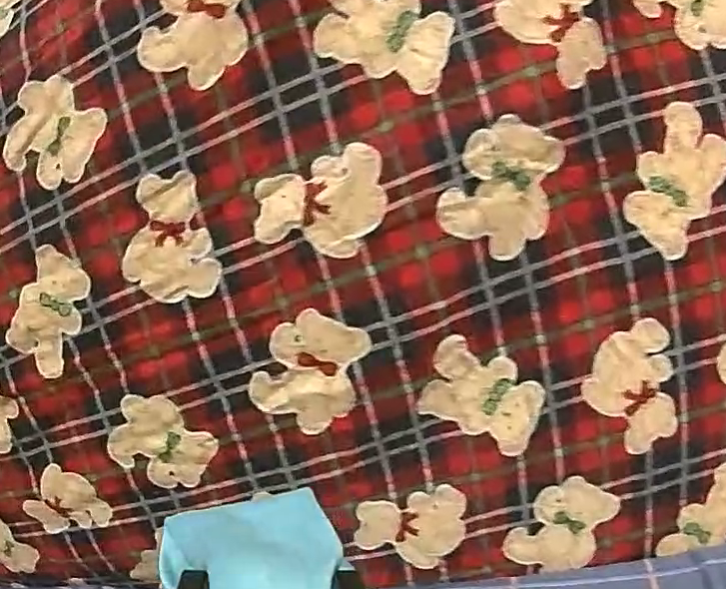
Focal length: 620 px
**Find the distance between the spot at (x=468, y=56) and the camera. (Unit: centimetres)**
30.3 cm

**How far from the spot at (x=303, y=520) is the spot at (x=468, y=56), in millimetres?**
261 mm

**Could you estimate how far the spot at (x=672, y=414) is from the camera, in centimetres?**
32.7 cm

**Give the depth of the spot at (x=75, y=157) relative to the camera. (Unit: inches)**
12.8 in

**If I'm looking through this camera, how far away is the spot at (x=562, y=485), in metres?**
0.347 m

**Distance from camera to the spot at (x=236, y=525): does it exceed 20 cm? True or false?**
false

